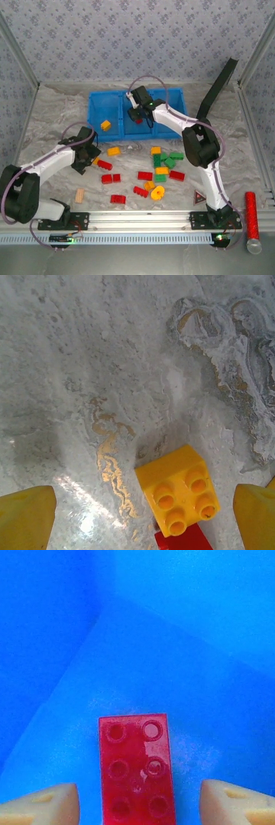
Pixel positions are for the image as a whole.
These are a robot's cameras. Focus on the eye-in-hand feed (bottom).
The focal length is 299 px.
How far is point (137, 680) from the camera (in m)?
0.159
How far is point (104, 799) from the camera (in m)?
0.125
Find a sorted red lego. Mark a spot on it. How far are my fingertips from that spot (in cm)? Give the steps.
Where the fingertips would meet: pixel (140, 796), depth ~ 9.3 cm
Sorted red lego: pixel (137, 786), depth ~ 12.7 cm
Forward = object depth - fingertip depth = 12.7 - 9.3 = 3.4 cm
Right of the fingertips ~ -0.1 cm
Down from the fingertips ~ 0.9 cm
Total distance = sqrt(forward**2 + right**2 + down**2) = sqrt(3.4**2 + (-0.1)**2 + 0.9**2) = 3.5 cm
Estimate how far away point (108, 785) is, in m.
0.127
